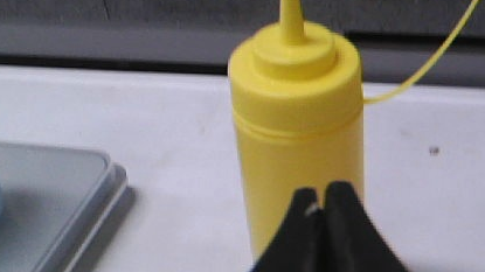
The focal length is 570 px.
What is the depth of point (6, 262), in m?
0.335
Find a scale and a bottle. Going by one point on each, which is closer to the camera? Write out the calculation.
Scale: at (62, 193), depth ≈ 38.1 cm
Bottle: at (296, 74), depth ≈ 24.9 cm
Depths: 24.9 < 38.1
Answer: bottle
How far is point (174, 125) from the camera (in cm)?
50.3
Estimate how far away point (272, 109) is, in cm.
24.5
